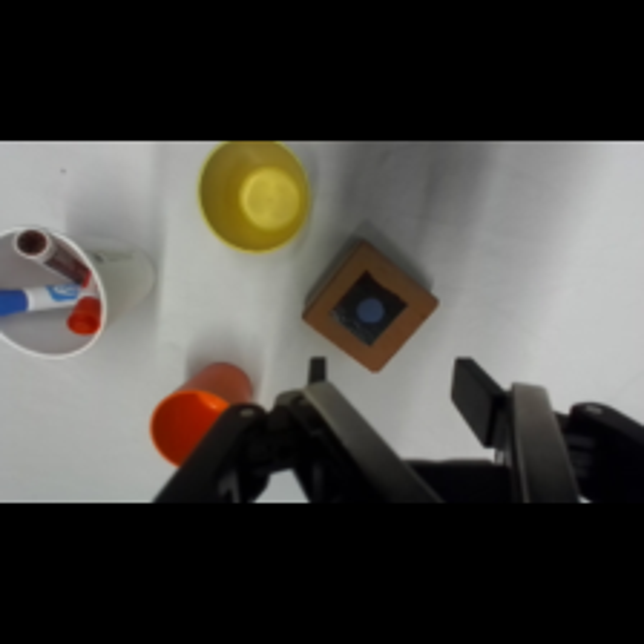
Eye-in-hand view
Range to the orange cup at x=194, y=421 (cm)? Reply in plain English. The orange cup at x=194, y=421 sits about 36.1 cm away.
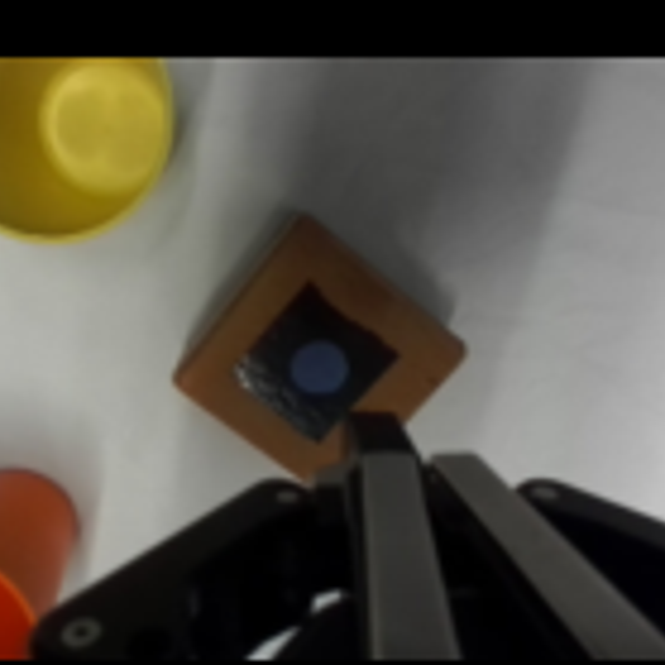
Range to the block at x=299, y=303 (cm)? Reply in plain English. The block at x=299, y=303 sits about 23.4 cm away.
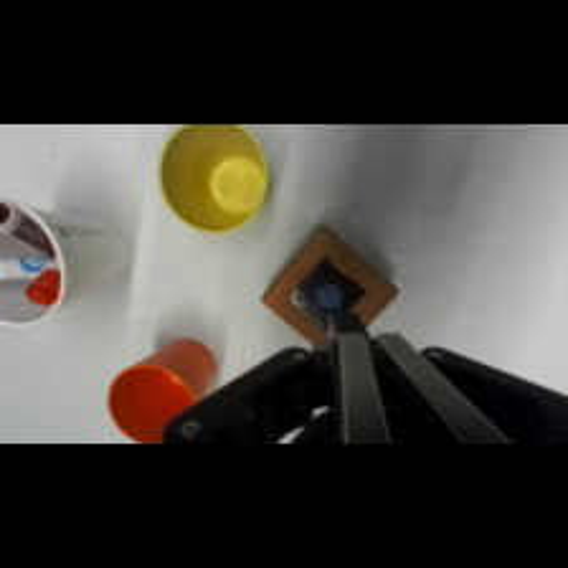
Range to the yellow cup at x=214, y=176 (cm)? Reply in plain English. The yellow cup at x=214, y=176 sits about 29.9 cm away.
